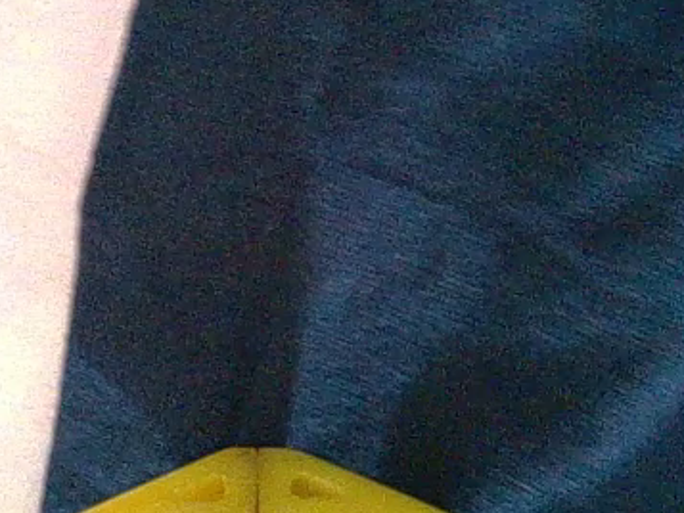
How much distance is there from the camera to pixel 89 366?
93 millimetres

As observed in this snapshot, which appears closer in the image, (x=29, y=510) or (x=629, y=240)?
(x=629, y=240)

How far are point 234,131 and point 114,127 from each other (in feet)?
0.051

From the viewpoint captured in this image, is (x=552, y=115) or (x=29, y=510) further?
(x=29, y=510)

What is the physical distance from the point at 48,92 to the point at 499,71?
0.051 m

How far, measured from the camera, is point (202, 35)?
0.077 m

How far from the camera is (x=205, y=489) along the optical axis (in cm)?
8.1

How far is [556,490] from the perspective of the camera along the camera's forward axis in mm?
86

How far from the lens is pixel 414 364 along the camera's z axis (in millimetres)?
86

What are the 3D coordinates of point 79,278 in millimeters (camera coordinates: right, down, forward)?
(-33, 3, 92)

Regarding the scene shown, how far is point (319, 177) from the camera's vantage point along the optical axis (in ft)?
0.262

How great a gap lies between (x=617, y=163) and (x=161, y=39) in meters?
0.048

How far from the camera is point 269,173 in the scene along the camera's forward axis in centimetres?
8.0

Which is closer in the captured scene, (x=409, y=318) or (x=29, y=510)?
(x=409, y=318)

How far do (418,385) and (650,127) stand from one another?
0.117 feet

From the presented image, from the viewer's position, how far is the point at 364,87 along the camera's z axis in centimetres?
7.6

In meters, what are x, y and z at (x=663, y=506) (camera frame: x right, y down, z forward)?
(0.034, 0.027, 0.087)

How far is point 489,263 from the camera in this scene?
82 mm

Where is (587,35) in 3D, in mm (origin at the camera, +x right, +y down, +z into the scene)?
(23, -21, 72)
